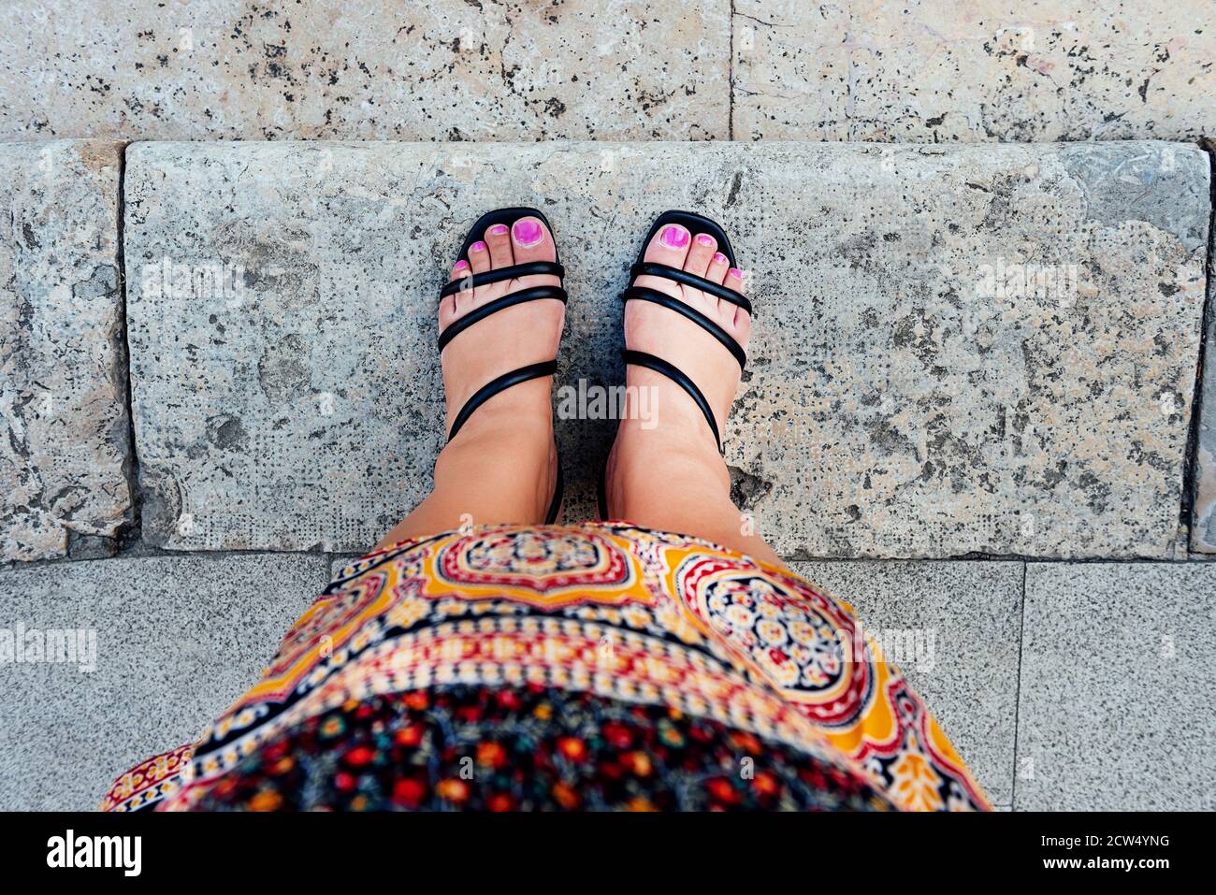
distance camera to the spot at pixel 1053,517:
0.70 meters
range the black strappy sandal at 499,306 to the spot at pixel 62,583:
0.40 meters
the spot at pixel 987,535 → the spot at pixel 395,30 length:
0.58 meters
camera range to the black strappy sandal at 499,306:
0.66 meters
